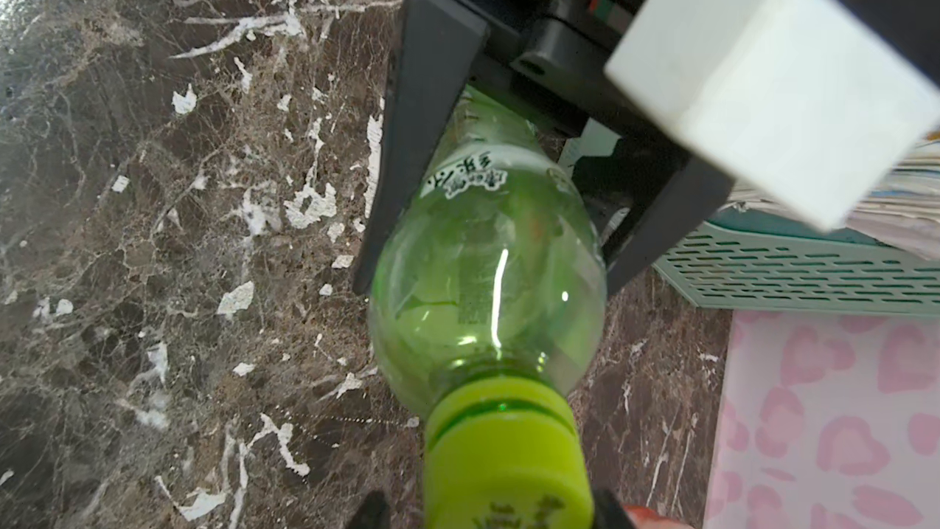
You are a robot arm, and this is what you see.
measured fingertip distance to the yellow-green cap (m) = 0.019
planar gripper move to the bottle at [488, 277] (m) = left by 0.000 and up by 0.032
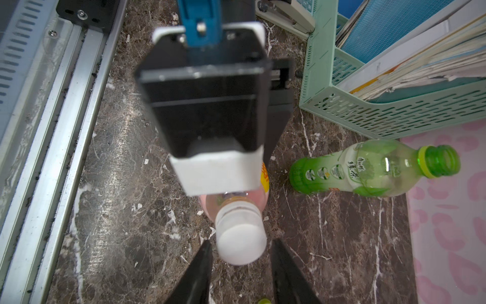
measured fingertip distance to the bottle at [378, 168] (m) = 0.183
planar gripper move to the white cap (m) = left by 0.001 and up by 0.011
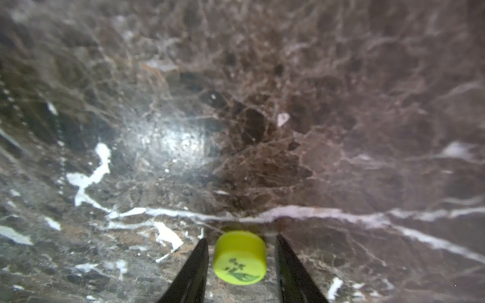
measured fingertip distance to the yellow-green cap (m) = 0.009
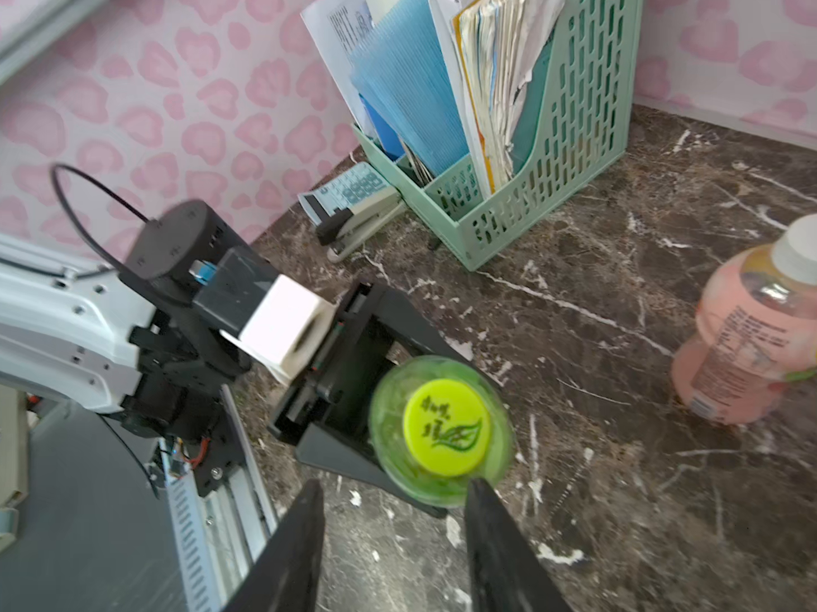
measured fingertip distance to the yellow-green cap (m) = 0.038
